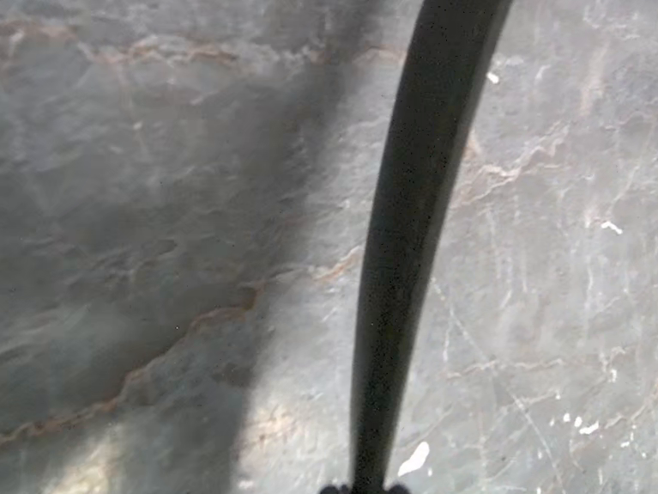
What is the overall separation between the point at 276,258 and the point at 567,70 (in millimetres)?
122

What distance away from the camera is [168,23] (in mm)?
106

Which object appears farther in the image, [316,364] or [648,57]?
[648,57]

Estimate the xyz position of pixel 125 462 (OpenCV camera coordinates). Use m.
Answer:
(-0.038, 0.038, 0.118)

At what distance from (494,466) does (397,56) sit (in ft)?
0.42

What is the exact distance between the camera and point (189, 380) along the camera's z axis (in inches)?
4.85

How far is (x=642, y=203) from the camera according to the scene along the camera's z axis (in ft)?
0.76

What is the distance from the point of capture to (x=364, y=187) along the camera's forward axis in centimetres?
14.1

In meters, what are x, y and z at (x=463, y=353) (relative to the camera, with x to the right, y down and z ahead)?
(0.041, 0.029, 0.175)

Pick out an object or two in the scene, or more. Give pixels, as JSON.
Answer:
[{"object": "belt", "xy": [432, 100]}]

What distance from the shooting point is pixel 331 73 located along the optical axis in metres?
0.13

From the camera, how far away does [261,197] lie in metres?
0.12

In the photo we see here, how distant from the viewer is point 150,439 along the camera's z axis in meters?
0.12

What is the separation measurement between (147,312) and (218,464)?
37 mm

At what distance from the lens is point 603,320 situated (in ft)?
0.74

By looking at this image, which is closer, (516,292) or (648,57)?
(516,292)

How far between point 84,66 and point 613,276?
203mm

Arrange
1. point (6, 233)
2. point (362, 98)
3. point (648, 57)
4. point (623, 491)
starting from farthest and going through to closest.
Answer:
point (623, 491) → point (648, 57) → point (362, 98) → point (6, 233)
